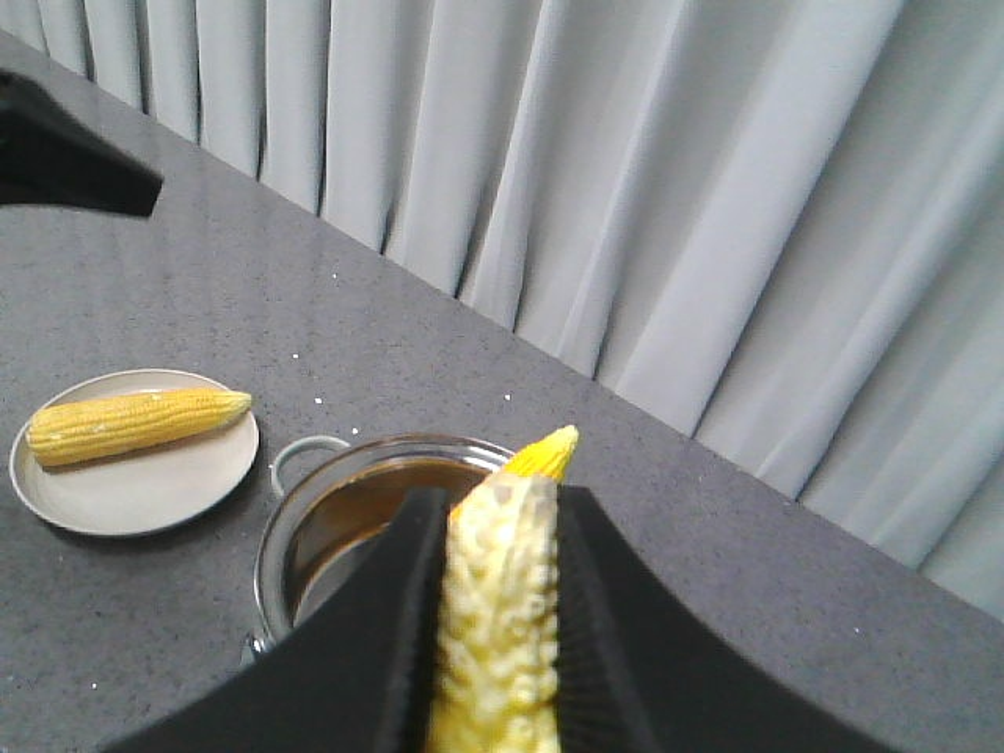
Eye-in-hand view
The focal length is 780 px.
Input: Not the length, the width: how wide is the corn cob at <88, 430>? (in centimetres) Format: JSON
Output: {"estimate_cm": 4.7}
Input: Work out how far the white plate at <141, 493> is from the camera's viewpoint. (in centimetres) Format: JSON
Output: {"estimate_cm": 66.0}
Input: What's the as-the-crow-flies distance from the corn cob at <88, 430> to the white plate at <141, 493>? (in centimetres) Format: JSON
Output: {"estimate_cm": 6.8}
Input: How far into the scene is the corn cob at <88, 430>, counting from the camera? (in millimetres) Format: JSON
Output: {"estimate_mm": 654}
